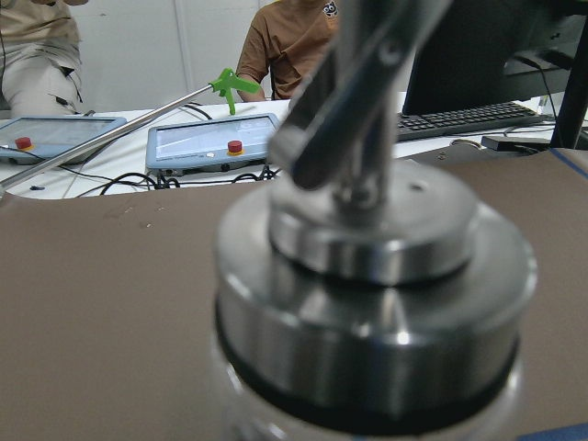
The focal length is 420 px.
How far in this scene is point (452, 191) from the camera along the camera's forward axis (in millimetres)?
199

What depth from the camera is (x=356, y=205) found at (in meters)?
0.177

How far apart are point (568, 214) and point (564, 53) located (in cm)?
40.1

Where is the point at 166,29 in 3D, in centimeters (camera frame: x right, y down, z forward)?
(-65.7, -97.0, 217.4)

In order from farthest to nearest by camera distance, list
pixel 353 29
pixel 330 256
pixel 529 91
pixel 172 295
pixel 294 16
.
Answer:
pixel 294 16, pixel 529 91, pixel 172 295, pixel 330 256, pixel 353 29

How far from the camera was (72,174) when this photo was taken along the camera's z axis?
84.7cm

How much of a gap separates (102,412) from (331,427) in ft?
0.661

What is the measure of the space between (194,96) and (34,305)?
73.4cm

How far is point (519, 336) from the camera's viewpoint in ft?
1.133

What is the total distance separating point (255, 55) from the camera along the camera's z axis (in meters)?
1.601

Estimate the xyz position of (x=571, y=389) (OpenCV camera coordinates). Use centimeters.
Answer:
(20.2, 12.4, 30.8)

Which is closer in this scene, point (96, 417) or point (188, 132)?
point (96, 417)

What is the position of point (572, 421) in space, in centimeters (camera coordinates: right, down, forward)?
(18.9, 13.7, 28.7)

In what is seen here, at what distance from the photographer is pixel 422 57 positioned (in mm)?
641

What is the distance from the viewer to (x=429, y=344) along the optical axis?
0.166 m

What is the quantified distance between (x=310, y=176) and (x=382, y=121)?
0.037m

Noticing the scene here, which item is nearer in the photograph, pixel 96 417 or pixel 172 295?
pixel 96 417

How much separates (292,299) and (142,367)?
0.214 meters

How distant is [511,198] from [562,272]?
14.4 centimetres

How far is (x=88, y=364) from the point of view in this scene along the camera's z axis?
1.100 feet

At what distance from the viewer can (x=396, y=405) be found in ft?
0.564

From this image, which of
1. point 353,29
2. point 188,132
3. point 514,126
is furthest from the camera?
point 514,126
